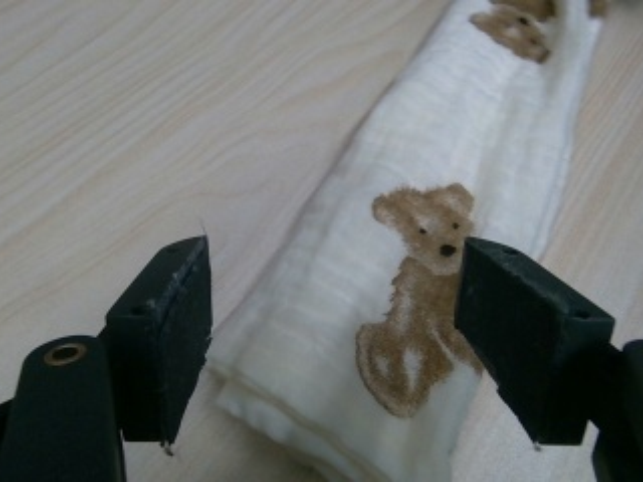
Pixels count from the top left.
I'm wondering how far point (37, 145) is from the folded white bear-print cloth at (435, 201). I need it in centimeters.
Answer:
16.1 centimeters
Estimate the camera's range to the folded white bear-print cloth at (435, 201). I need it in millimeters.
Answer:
171 millimeters
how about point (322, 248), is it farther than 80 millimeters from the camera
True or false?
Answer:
true
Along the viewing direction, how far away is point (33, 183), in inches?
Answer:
6.4 inches
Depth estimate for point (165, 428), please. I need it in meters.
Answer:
0.070 meters
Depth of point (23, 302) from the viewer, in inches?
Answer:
5.5 inches
